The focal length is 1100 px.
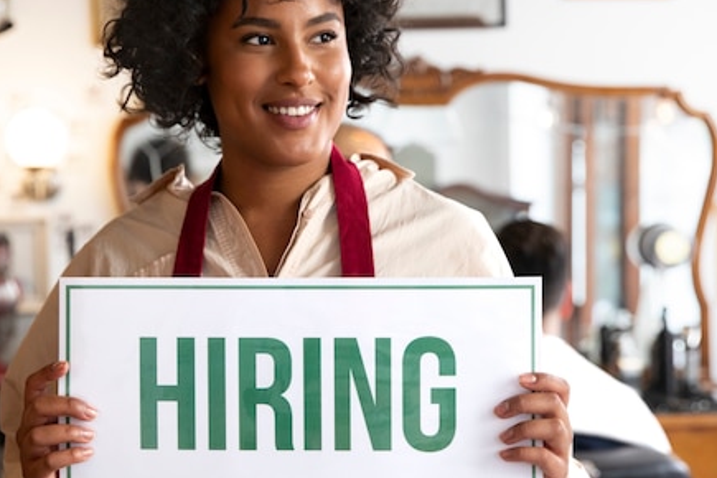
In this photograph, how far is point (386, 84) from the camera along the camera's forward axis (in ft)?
5.20

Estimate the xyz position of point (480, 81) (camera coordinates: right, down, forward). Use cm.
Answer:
(43, -56, 393)

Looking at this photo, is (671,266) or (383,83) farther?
(671,266)

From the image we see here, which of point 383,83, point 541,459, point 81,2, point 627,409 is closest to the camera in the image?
point 541,459

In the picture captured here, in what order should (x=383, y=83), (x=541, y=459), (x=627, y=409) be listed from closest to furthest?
1. (x=541, y=459)
2. (x=383, y=83)
3. (x=627, y=409)

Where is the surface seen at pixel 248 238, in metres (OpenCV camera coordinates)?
(-0.13, 0.00, 1.32)

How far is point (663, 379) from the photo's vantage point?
3744mm

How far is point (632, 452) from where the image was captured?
2.19 m

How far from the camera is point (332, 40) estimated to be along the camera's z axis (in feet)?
4.25

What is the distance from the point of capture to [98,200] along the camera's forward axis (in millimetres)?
3880

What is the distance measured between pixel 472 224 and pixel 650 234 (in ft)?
9.20

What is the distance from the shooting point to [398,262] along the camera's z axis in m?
1.31

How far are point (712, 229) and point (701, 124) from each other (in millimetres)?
384

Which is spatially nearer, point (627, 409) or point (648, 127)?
point (627, 409)

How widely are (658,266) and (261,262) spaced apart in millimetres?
2914

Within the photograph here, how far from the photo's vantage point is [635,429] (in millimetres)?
2307

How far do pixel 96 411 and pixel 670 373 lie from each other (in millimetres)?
2868

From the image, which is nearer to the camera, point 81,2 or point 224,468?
point 224,468

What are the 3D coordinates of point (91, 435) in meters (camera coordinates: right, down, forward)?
(-0.29, 0.22, 1.20)

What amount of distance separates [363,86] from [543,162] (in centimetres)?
247

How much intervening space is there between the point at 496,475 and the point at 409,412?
0.37ft

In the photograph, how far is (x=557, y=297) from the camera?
2518 millimetres

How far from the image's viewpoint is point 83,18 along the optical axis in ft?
12.6
